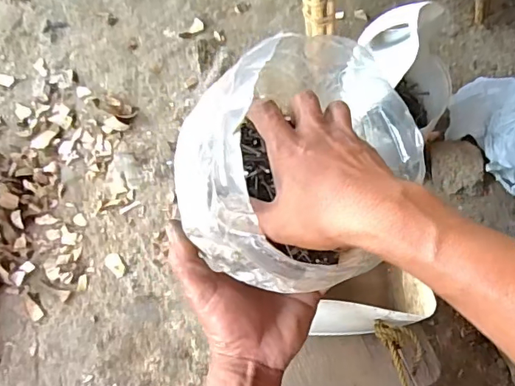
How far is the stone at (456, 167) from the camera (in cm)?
77.5
